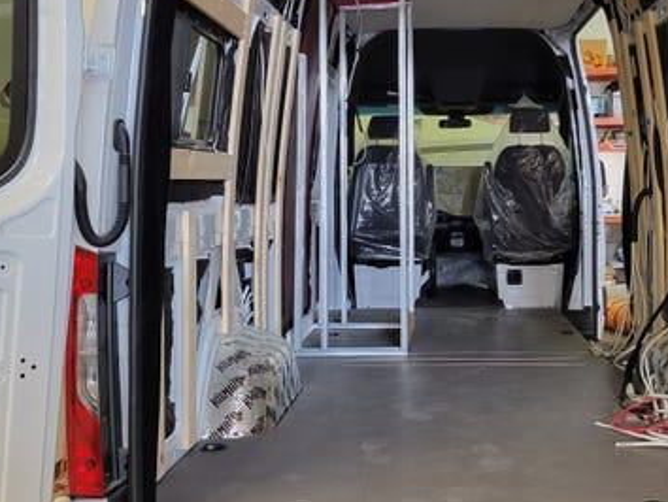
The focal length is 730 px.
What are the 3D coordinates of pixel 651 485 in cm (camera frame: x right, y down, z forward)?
(90, 67, 200)

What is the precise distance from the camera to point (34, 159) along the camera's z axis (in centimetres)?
149

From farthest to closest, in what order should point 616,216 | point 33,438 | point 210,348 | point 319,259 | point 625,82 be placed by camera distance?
point 616,216 → point 319,259 → point 625,82 → point 210,348 → point 33,438

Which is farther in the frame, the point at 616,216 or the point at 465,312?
the point at 616,216

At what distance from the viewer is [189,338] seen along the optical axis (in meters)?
2.43

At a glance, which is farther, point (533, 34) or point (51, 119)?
point (533, 34)

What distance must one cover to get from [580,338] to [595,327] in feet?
0.78

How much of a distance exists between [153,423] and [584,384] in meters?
2.04

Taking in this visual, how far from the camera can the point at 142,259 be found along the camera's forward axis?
1.68 meters

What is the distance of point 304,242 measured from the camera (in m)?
4.18

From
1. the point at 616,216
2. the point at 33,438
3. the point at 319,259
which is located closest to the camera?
the point at 33,438

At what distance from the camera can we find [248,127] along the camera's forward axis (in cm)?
303

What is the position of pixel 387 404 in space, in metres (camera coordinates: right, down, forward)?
(0.22, 0.61, 2.96)

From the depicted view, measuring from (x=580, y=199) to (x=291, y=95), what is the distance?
2.13 m

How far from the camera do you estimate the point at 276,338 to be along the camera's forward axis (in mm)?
3120

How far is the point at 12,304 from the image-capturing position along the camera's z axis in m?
1.46

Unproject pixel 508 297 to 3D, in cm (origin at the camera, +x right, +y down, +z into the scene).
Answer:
(127, 34, 523)

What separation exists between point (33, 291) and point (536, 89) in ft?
14.6

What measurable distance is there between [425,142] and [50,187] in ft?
17.7

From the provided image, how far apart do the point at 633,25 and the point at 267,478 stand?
264cm

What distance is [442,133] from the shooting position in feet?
21.8

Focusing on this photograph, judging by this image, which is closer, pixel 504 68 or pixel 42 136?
pixel 42 136

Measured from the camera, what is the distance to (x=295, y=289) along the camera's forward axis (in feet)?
13.0
